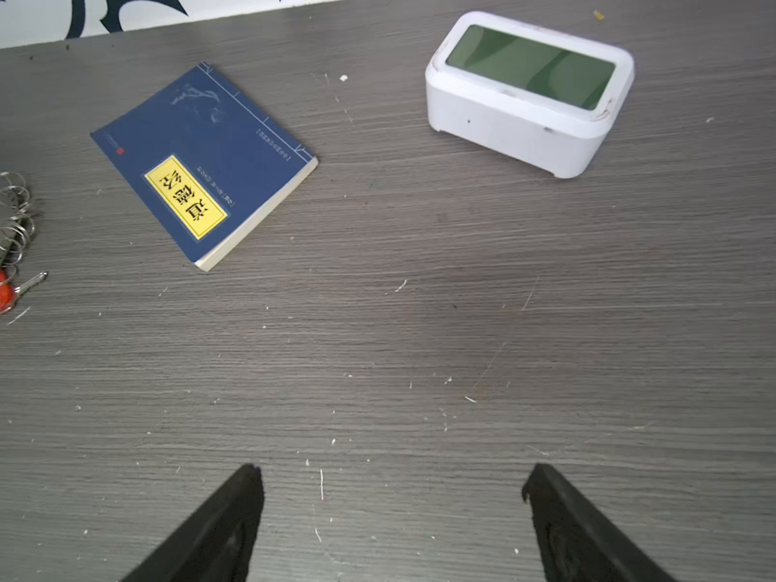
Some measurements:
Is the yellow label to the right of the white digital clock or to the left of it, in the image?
left
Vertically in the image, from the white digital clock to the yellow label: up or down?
down
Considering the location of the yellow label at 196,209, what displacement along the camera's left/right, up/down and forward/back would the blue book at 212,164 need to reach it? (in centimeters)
left 1 / down 4 / back 1
